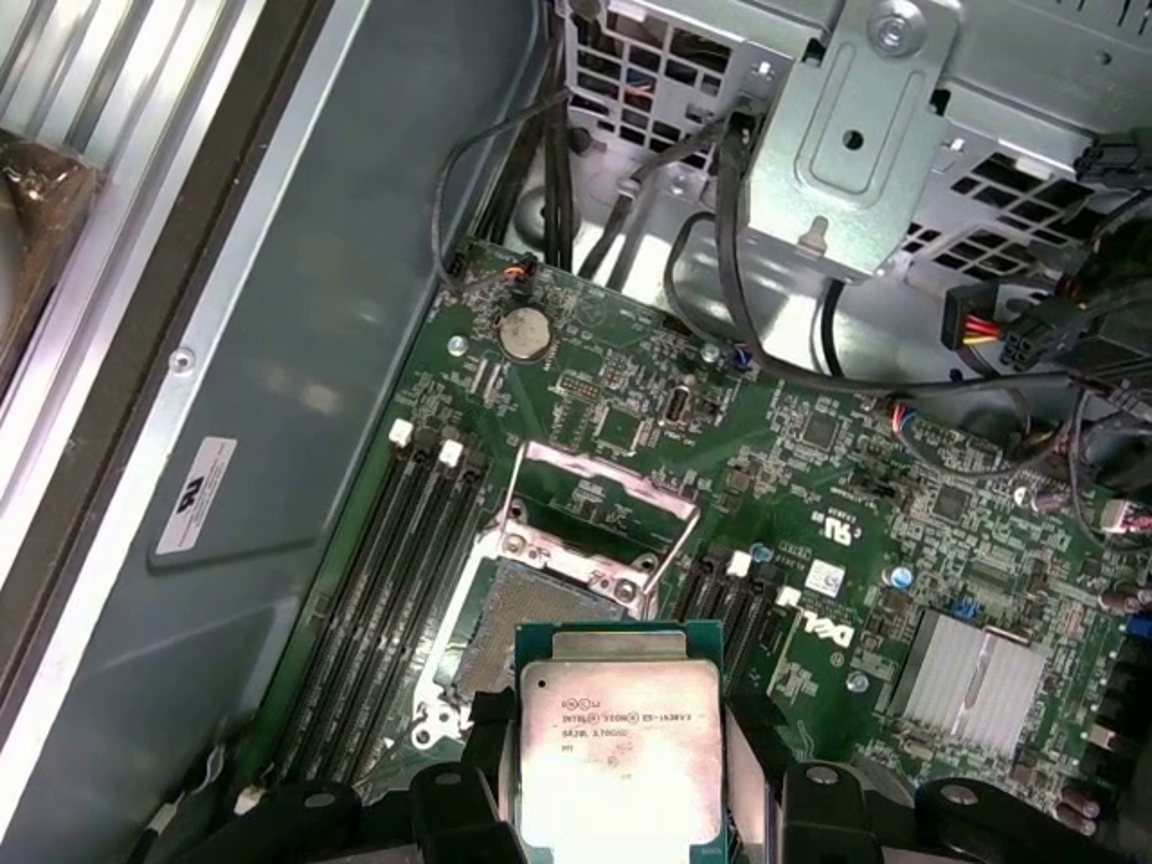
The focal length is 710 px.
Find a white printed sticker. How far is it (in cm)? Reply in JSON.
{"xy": [206, 476], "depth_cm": 17.0}
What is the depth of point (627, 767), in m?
0.144
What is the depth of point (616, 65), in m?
0.249
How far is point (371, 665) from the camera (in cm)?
27.5
